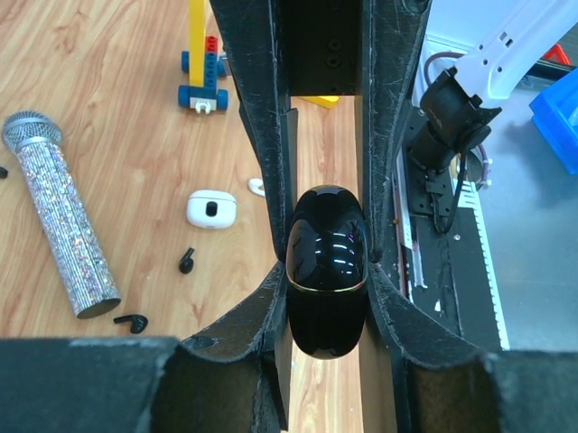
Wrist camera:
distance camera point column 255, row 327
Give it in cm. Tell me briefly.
Roughly 8.5 centimeters from the viewpoint.

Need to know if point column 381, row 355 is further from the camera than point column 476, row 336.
no

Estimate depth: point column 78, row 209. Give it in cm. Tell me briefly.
It's roughly 40.5 centimeters from the lens.

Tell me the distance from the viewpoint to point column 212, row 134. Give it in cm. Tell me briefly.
It's 52.1 centimeters away.

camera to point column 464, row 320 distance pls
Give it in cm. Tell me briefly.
I'd estimate 45.6 centimeters.

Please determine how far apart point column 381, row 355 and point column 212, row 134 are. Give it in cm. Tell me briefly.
The distance is about 47.8 centimeters.

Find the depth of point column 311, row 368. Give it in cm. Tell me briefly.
Somewhere near 40.3 centimeters.

